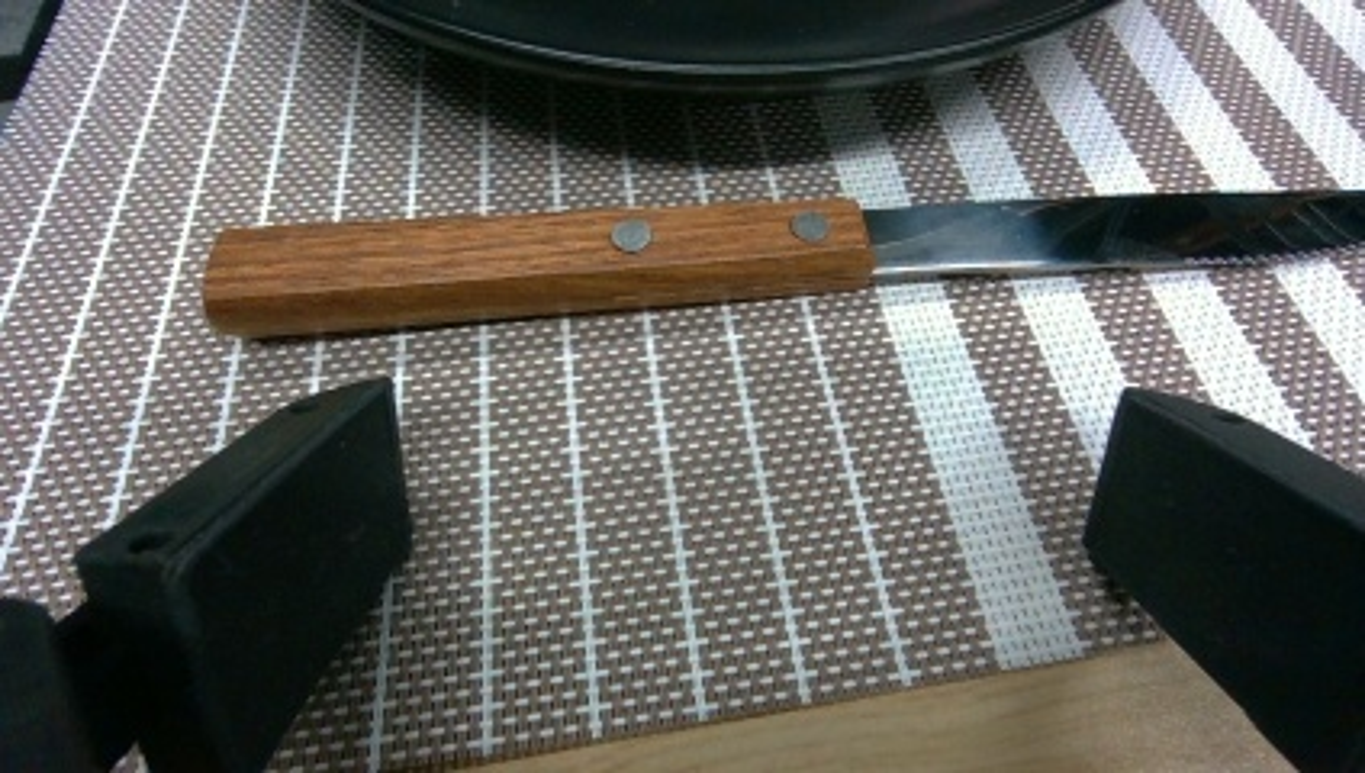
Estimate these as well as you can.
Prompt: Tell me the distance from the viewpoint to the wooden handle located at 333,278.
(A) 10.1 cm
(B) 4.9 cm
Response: A

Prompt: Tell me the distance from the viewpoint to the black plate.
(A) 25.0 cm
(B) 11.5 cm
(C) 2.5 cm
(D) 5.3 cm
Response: B

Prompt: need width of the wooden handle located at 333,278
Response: 1.4 cm.

